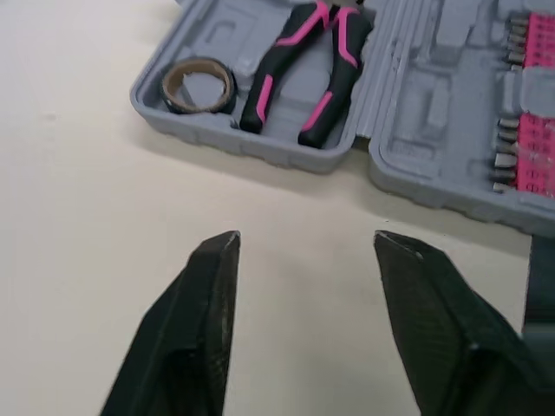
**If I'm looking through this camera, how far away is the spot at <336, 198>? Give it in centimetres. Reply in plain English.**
The z-distance from the camera to the spot at <336, 198> is 16.7 centimetres.

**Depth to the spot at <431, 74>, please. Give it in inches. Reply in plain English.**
The spot at <431, 74> has a depth from the camera of 7.4 inches.

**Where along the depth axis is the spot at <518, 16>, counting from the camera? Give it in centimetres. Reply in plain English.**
The camera is separated from the spot at <518, 16> by 19.9 centimetres.

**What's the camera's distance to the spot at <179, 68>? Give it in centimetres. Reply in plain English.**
From the lens, the spot at <179, 68> is about 19.0 centimetres away.

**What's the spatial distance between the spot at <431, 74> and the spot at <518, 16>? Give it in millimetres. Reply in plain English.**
distance from the spot at <431, 74> to the spot at <518, 16> is roughly 69 millimetres

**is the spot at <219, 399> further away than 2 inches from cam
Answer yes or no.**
Yes

